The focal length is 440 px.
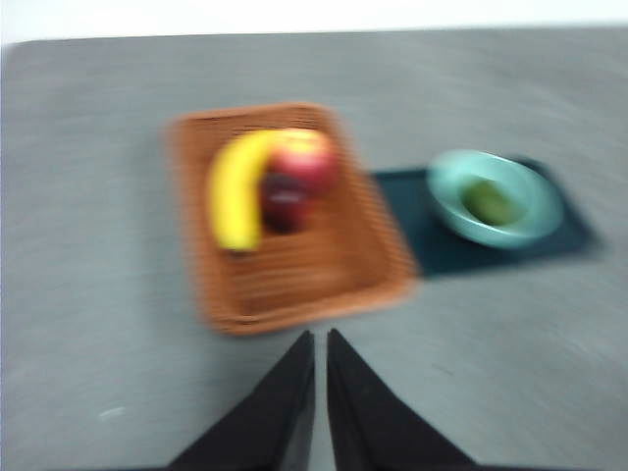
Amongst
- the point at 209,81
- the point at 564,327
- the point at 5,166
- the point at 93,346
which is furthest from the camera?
the point at 209,81

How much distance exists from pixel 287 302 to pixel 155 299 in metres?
0.13

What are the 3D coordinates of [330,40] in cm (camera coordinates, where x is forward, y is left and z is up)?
(79.4, -1.5, 34.7)

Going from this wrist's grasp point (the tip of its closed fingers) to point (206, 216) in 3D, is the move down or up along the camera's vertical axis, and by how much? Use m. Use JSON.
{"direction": "up", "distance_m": 0.050}

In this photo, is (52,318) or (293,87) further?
(293,87)

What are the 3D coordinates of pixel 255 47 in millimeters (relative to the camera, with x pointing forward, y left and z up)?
(759, 112, 320)

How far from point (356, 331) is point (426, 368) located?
0.242ft

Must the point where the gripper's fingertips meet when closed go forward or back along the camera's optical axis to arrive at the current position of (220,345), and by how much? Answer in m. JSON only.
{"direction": "forward", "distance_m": 0.297}

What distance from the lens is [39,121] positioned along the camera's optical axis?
1.965 ft

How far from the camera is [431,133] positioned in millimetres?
652

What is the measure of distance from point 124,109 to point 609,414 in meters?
0.68

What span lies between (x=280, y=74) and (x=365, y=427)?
70.7 cm

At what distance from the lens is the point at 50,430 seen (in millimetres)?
364

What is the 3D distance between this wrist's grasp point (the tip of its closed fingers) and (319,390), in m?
0.30

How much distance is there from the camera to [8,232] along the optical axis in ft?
1.58

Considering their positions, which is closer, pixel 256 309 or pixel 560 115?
pixel 256 309

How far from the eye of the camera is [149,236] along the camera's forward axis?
1.618 ft

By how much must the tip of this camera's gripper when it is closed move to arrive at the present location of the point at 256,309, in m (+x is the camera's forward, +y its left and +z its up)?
(0.314, 0.065, -0.043)

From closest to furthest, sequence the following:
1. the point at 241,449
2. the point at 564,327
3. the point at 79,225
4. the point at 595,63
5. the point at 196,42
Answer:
1. the point at 241,449
2. the point at 564,327
3. the point at 79,225
4. the point at 196,42
5. the point at 595,63

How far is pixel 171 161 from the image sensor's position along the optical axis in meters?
0.57

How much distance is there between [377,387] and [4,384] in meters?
0.42

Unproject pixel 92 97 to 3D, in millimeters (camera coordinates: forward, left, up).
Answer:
(638, 326, 197)

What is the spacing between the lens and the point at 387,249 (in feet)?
1.41

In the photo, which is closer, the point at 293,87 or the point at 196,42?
the point at 293,87

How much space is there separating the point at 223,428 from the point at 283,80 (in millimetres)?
688

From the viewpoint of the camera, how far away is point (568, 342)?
451 millimetres

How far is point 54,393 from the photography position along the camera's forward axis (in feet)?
1.25
